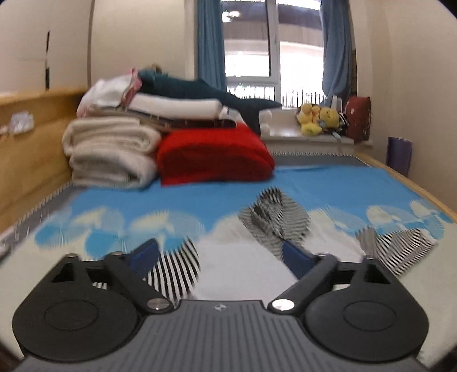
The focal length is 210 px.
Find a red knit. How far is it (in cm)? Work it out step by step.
Pixel: (189, 155)
Edge pixels: (157, 157), (268, 152)
Size in pixels = sqrt((268 - 157)^2 + (157 - 152)^2) = 111 px
Actual size ≈ 55.6 cm
Distance from the camera = focal length * actual size / size in pixels = 210 * 55.6 / 111 = 105.2 cm
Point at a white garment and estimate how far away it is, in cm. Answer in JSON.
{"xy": [153, 105], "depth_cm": 103.5}
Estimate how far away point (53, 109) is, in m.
0.899
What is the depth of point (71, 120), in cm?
106.3
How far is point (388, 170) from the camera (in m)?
1.189
